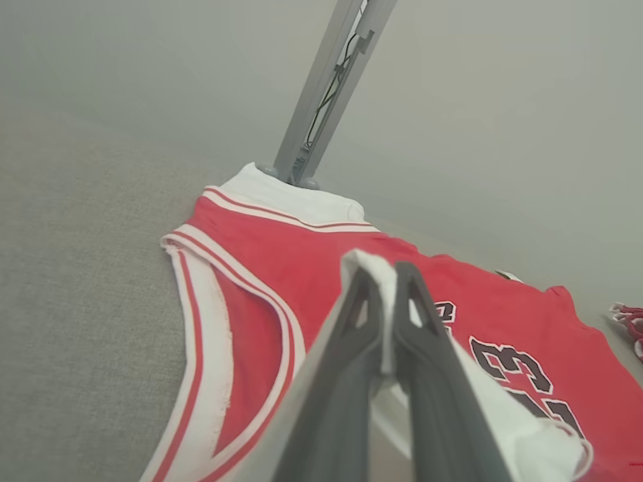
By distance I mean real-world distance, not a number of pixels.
Pixel (x=169, y=190) from pixel (x=89, y=380), distance? Answer in a sentence.
=> It's about 163 millimeters.
Pixel (x=40, y=314) from pixel (x=374, y=274), distance? Answer in a sentence.
=> It's about 174 millimeters.
Pixel (x=339, y=370) from pixel (x=633, y=360), distance? Answer in a sentence.
=> It's about 490 millimeters.
